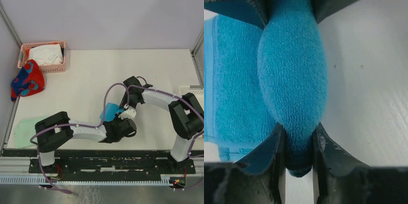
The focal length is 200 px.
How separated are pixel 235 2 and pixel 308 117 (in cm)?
6.7

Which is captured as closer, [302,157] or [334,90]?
[302,157]

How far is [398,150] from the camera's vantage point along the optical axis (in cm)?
14.8

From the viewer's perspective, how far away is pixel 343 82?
159 millimetres

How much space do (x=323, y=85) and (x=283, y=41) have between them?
35mm

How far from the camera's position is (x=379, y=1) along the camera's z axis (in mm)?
151

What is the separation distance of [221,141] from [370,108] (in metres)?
0.116

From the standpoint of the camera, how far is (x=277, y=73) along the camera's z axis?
118 millimetres

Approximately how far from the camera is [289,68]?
11.7 cm

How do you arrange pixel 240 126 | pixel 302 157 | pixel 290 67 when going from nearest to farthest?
1. pixel 302 157
2. pixel 290 67
3. pixel 240 126

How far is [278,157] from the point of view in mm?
82

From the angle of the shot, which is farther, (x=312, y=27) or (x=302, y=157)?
(x=312, y=27)

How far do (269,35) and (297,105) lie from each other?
4.6cm

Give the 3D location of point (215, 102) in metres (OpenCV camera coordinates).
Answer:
(-0.070, 0.000, 0.156)

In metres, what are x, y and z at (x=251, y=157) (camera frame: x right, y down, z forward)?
(-0.021, 0.021, 0.077)

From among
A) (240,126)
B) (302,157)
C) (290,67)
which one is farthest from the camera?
(240,126)

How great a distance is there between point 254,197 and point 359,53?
0.144 meters

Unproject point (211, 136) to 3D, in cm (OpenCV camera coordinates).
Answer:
(-7.6, 2.8, 16.1)

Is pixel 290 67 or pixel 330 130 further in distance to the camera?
pixel 330 130

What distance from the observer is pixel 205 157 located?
7.73 inches

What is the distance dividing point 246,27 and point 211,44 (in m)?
0.033

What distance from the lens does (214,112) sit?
15.7 cm

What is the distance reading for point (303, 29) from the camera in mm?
120
